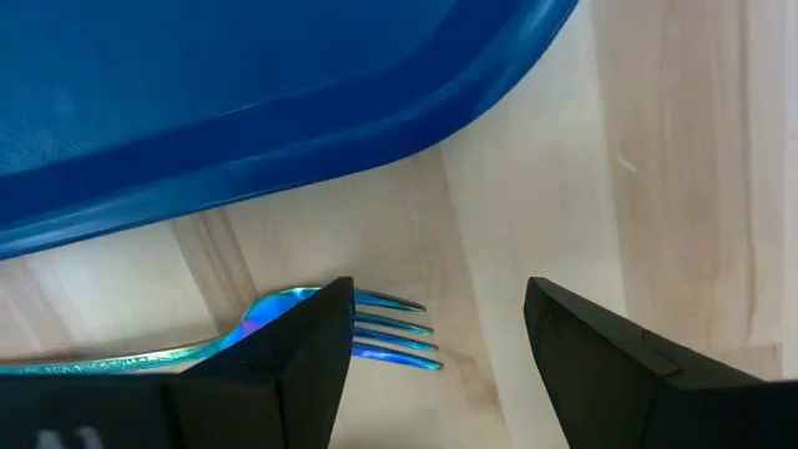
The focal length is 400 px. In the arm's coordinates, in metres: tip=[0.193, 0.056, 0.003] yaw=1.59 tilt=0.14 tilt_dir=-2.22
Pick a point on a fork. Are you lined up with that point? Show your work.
Fork: at (278, 301)
Going straight down, the gripper lands at: (441, 272)
Offset right in the image ≈ -0.051 m
Offset up in the image ≈ -0.011 m
Image right, in the arm's axes = (cos(yaw), sin(yaw)) = (cos(1.59), sin(1.59)) = (-0.019, 1.000)
Image up, in the arm's axes = (-sin(yaw), cos(yaw)) = (-1.000, -0.019)
Move = offset right · image right + offset up · image up = -0.051 · (-0.019, 1.000) + (-0.011) · (-1.000, -0.019) = (0.012, -0.051) m
New position = tip + move = (0.193, 0.056) + (0.012, -0.051) = (0.205, 0.005) m
Length of the move = √(0.012² + (-0.051)²) = 0.052 m
Lined up (within 0.02 m)? 0.052 ≥ 0.02, so no
